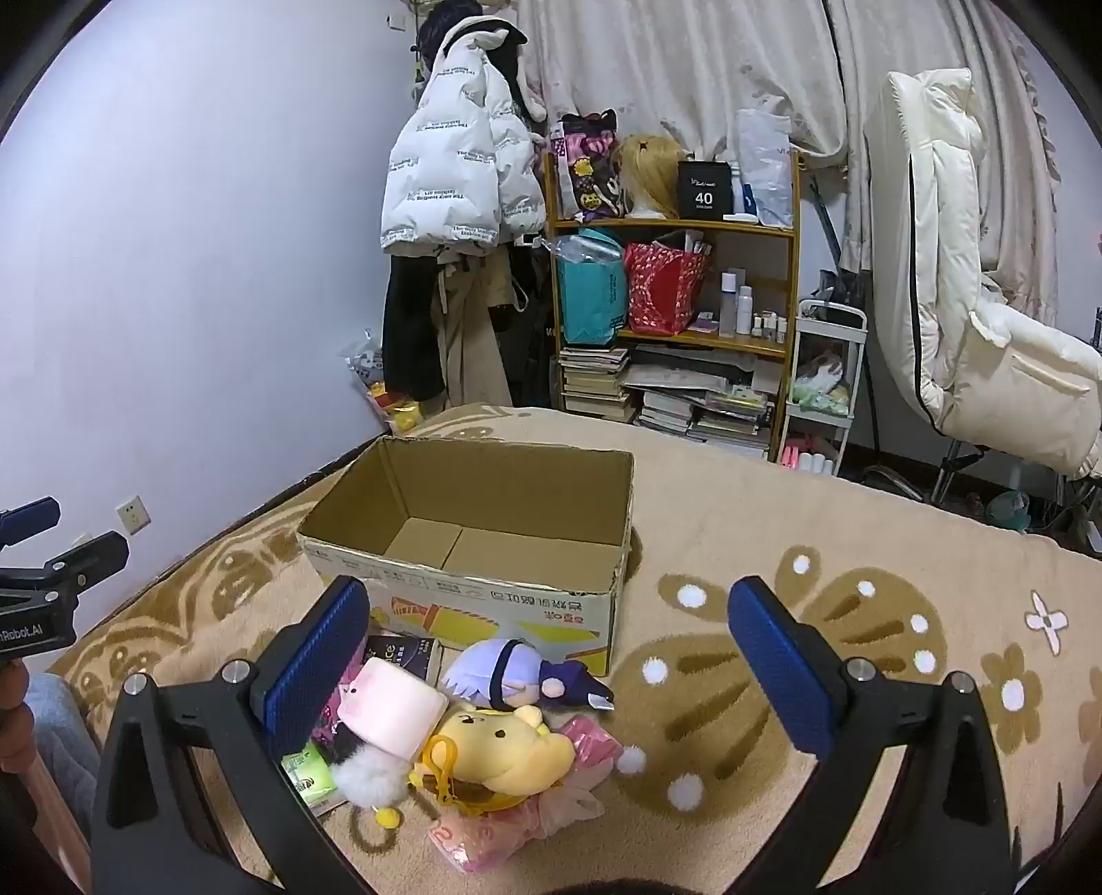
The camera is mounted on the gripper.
Q: I'm about to grab the teal bag. How wide is it?
A: The span of the teal bag from edge to edge is 18 cm.
Q: Tell me the distance between the beige patterned rug at pixel (901, 613) and the cardboard box at pixel (468, 542).
A: The straight-line distance between the beige patterned rug at pixel (901, 613) and the cardboard box at pixel (468, 542) is 44 cm.
